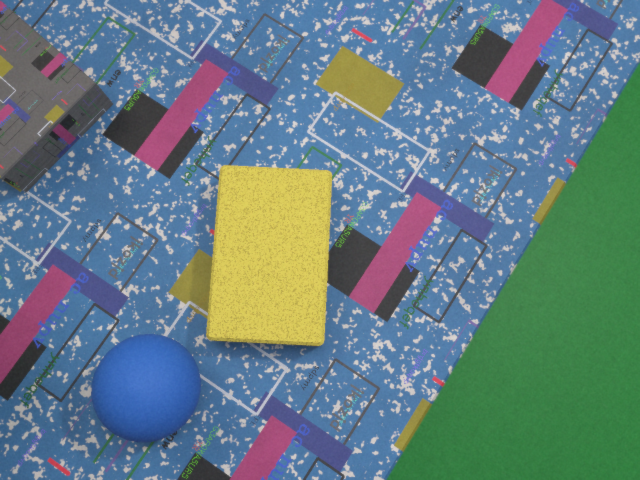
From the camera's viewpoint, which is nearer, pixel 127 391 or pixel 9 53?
pixel 127 391

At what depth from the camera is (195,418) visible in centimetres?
39.3

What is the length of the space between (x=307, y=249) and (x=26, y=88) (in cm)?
21.0

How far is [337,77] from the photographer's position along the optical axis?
43.5 centimetres

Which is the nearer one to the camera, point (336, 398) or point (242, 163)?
point (336, 398)

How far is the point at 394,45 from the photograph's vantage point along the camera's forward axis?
0.440 meters

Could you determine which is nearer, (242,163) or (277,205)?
(277,205)

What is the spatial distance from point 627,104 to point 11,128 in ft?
3.942

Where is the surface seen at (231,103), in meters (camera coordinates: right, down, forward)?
(-0.063, -0.097, 0.431)

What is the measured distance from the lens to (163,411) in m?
0.339

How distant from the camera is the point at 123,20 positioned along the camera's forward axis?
44.2cm

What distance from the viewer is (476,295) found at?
40.8 cm

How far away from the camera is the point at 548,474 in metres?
1.111

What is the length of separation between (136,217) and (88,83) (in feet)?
0.302

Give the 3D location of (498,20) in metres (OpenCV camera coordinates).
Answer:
(0.130, -0.160, 0.444)

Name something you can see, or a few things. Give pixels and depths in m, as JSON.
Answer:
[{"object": "ball", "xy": [146, 388], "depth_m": 0.335}]

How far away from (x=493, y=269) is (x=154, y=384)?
0.753ft

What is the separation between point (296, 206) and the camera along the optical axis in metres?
0.390
